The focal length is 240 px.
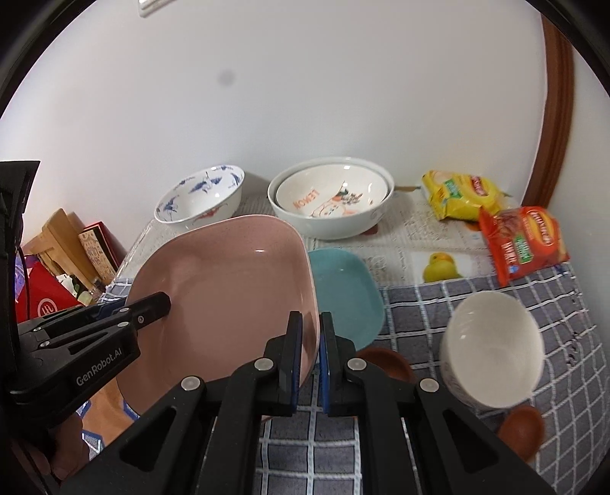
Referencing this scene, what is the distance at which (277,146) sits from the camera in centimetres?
41.1

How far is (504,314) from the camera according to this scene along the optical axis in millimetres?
184

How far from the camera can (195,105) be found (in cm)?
34.0

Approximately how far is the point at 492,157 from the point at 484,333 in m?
0.415

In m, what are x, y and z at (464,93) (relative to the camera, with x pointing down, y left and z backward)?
(-0.315, -0.293, -0.286)

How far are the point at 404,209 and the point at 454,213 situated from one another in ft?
0.304

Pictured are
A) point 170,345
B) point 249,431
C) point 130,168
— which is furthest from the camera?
point 130,168

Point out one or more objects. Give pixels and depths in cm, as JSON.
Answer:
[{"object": "white bowl", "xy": [493, 345], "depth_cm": 18.7}, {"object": "teal plate", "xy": [347, 293], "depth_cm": 27.9}]

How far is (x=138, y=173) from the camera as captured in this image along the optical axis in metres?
0.439

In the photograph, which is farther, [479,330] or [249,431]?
[479,330]

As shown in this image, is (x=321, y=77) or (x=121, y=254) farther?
(x=121, y=254)

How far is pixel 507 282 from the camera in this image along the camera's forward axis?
9.26 inches

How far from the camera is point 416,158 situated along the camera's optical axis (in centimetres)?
40.6

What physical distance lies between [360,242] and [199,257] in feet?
0.776

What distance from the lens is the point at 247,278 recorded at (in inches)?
6.52

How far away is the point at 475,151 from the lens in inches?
14.50

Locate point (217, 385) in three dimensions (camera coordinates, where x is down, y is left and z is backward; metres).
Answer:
(0.044, 0.032, -0.069)

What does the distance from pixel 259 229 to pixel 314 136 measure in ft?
1.021
